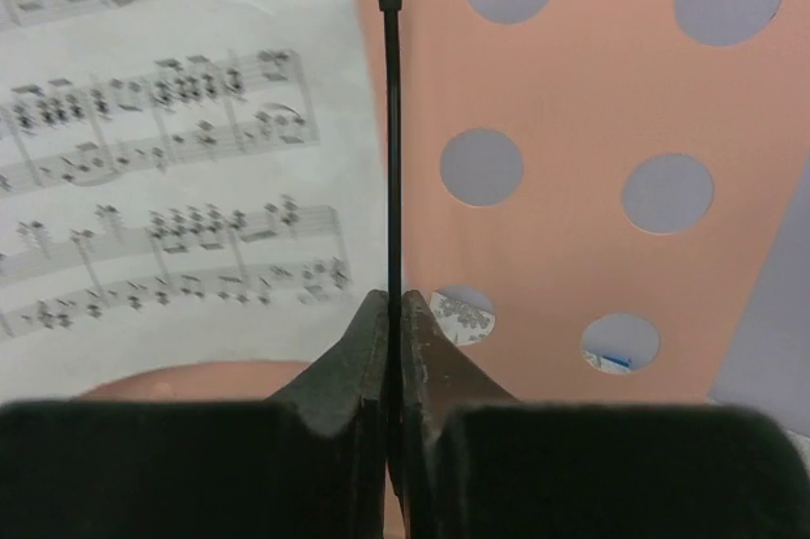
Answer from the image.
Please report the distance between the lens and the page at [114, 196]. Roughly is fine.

6 in

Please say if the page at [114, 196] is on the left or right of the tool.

Left

